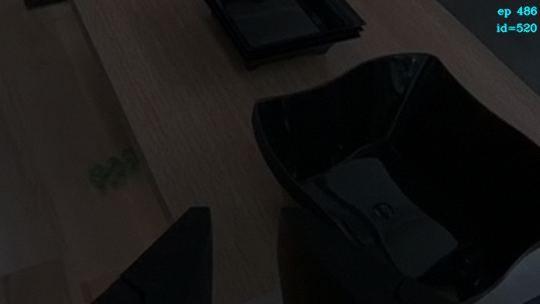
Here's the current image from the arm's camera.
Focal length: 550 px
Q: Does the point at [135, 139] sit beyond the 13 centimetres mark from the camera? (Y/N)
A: Y
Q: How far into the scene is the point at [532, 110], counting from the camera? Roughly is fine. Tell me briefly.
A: It's roughly 28 centimetres from the lens.
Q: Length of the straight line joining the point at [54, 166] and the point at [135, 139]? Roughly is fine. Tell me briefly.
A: Somewhere around 18 centimetres.
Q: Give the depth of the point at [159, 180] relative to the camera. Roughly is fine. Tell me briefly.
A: 21 centimetres, roughly.
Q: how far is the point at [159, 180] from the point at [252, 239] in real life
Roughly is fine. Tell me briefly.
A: 4 centimetres or so.
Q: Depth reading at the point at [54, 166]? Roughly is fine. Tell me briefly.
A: Around 37 centimetres.
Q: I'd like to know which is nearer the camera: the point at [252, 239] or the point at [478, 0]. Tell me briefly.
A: It looks like the point at [252, 239] is nearer.
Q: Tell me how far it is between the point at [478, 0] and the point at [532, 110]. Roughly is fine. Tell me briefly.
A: Best guess: 213 centimetres.
